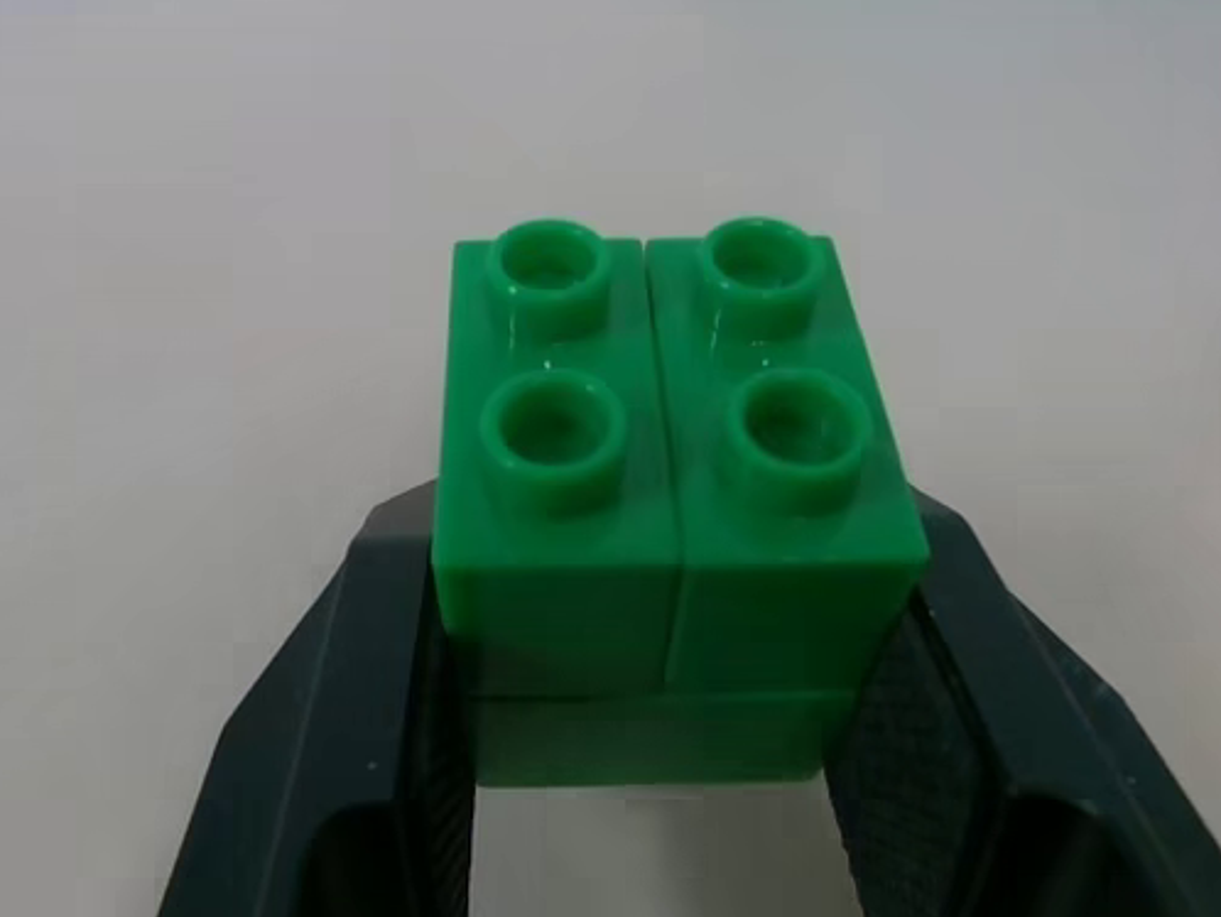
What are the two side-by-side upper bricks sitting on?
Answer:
Another green brick
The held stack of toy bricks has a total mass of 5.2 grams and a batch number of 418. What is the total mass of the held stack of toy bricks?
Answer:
The stack has a total mass of 5.2 grams.
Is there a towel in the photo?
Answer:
No, there isn't one.
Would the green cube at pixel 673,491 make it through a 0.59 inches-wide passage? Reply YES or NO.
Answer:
NO
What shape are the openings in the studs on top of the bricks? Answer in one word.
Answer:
Round
